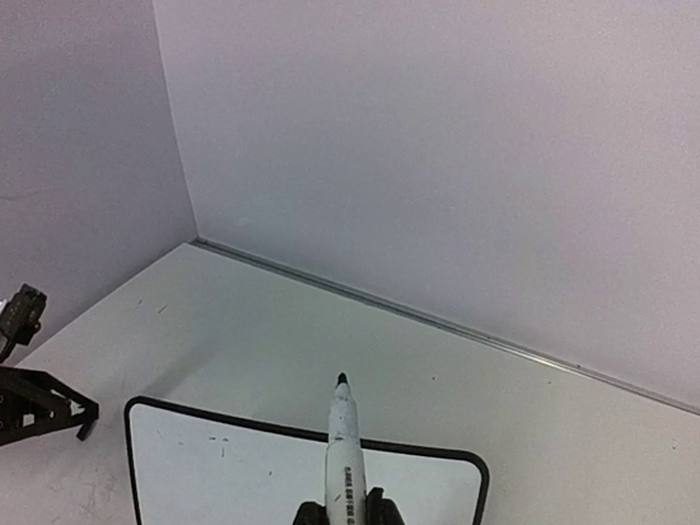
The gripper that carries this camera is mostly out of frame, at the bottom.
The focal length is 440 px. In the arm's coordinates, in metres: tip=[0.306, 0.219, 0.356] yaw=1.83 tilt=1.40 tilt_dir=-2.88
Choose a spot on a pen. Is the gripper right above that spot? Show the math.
Pen: at (345, 464)
Going straight down, the gripper lands at: (354, 519)
Error right in the picture ≈ -0.002 m
Error up in the picture ≈ 0.014 m
Picture right, in the arm's axes = (cos(yaw), sin(yaw)) = (cos(1.83), sin(1.83)) = (-0.256, 0.967)
Picture up, in the arm's axes = (-sin(yaw), cos(yaw)) = (-0.967, -0.256)
Move = error right · picture right + error up · picture up = -0.002 · (-0.256, 0.967) + 0.014 · (-0.967, -0.256) = (-0.013, -0.006) m
New position = tip + move = (0.306, 0.219) + (-0.013, -0.006) = (0.293, 0.213) m
Distance to move = √((-0.013)² + (-0.006)²) = 0.014 m
Lined up (within 0.02 m)? 0.014 < 0.02, so yes
